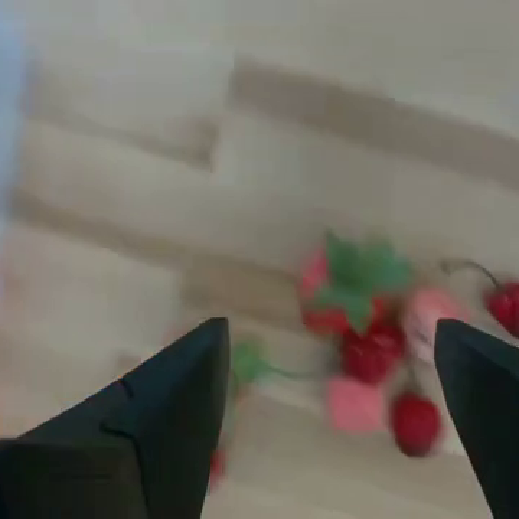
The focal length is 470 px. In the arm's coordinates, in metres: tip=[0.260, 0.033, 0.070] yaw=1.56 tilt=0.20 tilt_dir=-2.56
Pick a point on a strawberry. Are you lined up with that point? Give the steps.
Strawberry: at (371, 352)
Where the gripper would land: (349, 272)
Error right in the picture ≈ 0.009 m
Error up in the picture ≈ -0.029 m
Picture right, in the arm's axes = (cos(yaw), sin(yaw)) = (cos(1.56), sin(1.56)) = (0.011, 1.000)
Picture up, in the arm's axes = (-sin(yaw), cos(yaw)) = (-1.000, 0.011)
Move = error right × picture right + error up × picture up = 0.009 × (0.011, 1.000) + (-0.029) × (-1.000, 0.011) = (0.029, 0.009) m
New position = tip + move = (0.260, 0.033) + (0.029, 0.009) = (0.289, 0.042) m
Distance to move = √(0.029² + 0.009²) = 0.030 m
Lined up (within 0.02 m)? 0.030 ≥ 0.02, so no
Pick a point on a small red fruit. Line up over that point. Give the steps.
Small red fruit: at (415, 417)
Where the gripper would land: (349, 272)
Error right in the picture ≈ 0.028 m
Error up in the picture ≈ -0.057 m
Picture right, in the arm's axes = (cos(yaw), sin(yaw)) = (cos(1.56), sin(1.56)) = (0.011, 1.000)
Picture up, in the arm's axes = (-sin(yaw), cos(yaw)) = (-1.000, 0.011)
Move = error right × picture right + error up × picture up = 0.028 × (0.011, 1.000) + (-0.057) × (-1.000, 0.011) = (0.057, 0.027) m
New position = tip + move = (0.260, 0.033) + (0.057, 0.027) = (0.317, 0.060) m
Distance to move = √(0.057² + 0.027²) = 0.063 m
Lined up to begin with (within 0.02 m)? 0.063 ≥ 0.02, so no
